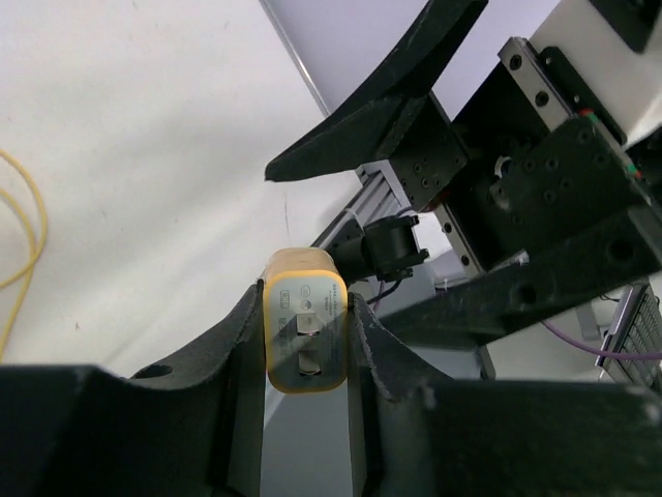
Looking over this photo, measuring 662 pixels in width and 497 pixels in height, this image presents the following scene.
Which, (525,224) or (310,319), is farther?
(525,224)

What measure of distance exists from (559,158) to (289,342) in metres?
0.121

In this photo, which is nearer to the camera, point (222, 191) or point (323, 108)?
point (222, 191)

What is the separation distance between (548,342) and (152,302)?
96.1 centimetres

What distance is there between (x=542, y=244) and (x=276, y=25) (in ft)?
2.265

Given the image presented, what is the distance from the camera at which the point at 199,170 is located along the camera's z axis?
484mm

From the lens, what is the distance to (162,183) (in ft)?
1.441

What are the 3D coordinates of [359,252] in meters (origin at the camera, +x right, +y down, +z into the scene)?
(0.043, 0.001, 0.580)

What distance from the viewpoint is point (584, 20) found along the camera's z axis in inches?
5.87

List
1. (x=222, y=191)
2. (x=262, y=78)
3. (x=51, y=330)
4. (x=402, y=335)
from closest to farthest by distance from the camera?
(x=402, y=335)
(x=51, y=330)
(x=222, y=191)
(x=262, y=78)

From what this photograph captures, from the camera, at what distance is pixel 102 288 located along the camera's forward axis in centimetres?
36.1

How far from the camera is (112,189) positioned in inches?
15.47

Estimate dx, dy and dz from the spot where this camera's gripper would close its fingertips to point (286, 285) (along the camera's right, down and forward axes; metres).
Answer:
(-0.008, -0.007, -0.023)

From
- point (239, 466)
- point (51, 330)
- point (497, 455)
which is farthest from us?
point (51, 330)

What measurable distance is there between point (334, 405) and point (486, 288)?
44.6 centimetres

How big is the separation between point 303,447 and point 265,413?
1.401ft

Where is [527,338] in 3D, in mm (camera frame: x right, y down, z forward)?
(502, 221, 1023)

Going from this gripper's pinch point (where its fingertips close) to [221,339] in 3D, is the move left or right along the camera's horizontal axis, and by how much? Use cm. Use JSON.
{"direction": "left", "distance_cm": 1.9}

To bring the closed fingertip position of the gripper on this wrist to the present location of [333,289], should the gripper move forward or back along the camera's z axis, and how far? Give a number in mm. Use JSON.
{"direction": "back", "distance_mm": 23}

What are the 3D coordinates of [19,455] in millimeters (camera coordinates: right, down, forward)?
(-23, 15, 30)

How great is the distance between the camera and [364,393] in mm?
70

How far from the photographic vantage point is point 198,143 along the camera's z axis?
494 millimetres

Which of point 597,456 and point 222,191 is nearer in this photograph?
point 597,456

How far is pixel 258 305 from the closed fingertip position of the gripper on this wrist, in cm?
3.0

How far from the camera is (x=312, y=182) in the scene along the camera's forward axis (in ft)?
2.158

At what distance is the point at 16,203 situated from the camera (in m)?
0.327

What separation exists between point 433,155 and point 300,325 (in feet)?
0.414
